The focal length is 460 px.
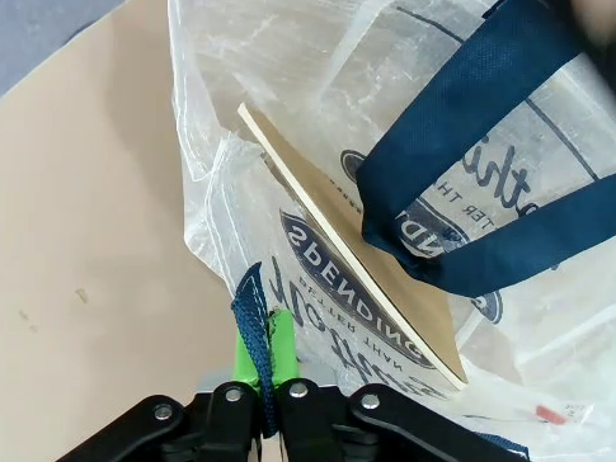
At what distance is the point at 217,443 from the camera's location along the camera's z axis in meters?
0.086

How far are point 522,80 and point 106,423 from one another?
0.374 m

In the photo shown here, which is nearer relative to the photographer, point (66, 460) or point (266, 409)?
point (66, 460)

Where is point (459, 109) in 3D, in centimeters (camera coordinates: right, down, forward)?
(6.6, -5.2, 18.8)

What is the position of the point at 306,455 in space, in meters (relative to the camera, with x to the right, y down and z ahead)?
(0.000, 0.044, 0.084)

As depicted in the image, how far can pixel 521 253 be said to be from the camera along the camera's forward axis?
0.229 metres

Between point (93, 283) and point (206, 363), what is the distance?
111 millimetres

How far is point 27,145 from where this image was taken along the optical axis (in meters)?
0.335

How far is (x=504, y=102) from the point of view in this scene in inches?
6.98

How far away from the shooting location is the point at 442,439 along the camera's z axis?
90 mm

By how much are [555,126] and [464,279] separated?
10.7cm

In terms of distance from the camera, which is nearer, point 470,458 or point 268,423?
point 470,458

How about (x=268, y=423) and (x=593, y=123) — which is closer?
(x=268, y=423)

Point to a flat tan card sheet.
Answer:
(363, 264)

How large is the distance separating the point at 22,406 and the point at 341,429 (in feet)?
1.148

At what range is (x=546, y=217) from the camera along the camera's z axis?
211mm

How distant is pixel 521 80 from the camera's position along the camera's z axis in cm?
16.6

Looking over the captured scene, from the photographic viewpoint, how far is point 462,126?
19.4 cm
